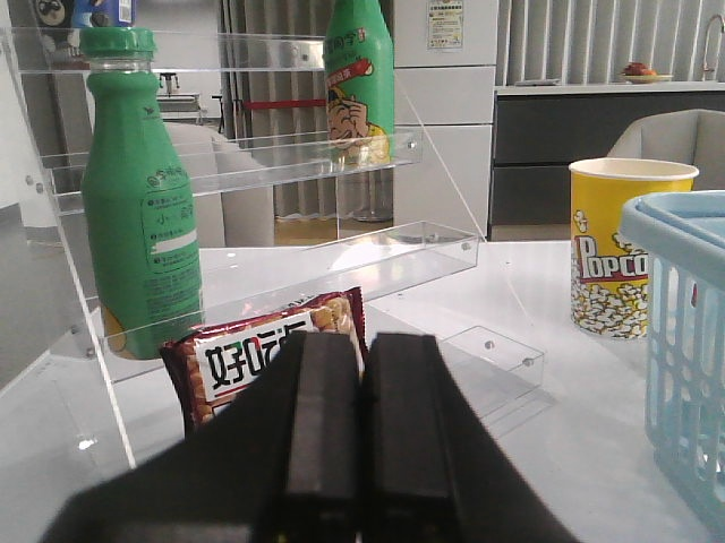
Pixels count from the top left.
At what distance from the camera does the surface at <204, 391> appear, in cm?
33.0 centimeters
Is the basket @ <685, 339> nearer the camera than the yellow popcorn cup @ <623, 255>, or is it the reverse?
the basket
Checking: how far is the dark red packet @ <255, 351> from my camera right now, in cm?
35.0 centimeters
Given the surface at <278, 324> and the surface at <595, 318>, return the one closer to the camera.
the surface at <278, 324>
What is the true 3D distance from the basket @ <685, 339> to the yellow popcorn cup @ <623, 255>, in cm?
22.5 centimeters
